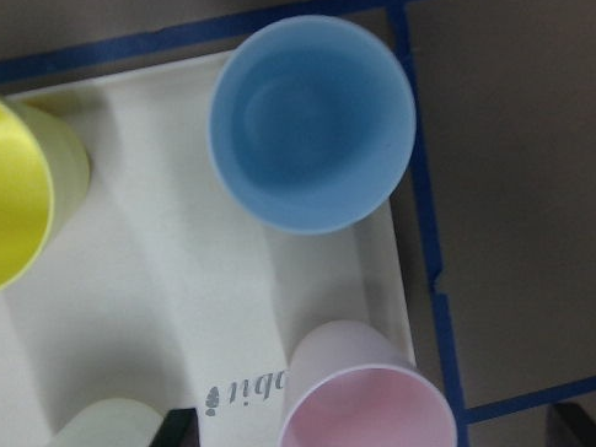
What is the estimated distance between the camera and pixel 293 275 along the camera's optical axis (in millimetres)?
305

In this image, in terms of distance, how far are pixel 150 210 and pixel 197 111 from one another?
55 millimetres

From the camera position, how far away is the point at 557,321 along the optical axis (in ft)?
1.073

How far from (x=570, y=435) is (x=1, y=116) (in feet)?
0.871

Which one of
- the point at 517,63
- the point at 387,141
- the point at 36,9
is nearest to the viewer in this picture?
the point at 387,141

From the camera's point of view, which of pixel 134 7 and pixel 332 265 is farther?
pixel 332 265

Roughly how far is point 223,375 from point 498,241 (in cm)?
16.9

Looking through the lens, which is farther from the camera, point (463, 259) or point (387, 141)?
point (463, 259)

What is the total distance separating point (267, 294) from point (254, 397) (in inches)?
2.35

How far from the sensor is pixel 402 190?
0.994 ft

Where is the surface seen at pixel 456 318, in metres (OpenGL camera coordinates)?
(0.090, -0.054, -0.322)

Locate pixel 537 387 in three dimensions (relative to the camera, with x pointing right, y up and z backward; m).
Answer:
(0.143, -0.098, -0.335)

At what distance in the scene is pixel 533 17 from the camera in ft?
0.954

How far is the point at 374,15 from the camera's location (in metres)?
0.283

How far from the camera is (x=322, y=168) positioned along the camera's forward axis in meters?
0.287

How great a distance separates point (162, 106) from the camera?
0.925 feet

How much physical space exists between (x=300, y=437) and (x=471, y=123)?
0.183m

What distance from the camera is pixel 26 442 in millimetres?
309

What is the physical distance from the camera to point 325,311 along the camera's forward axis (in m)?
0.311

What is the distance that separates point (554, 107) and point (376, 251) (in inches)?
4.89

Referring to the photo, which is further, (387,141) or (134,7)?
(134,7)

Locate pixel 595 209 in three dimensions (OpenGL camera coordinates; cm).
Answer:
(16.9, 0.8, -31.5)

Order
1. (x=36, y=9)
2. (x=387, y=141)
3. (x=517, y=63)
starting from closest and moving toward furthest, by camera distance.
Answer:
1. (x=387, y=141)
2. (x=36, y=9)
3. (x=517, y=63)
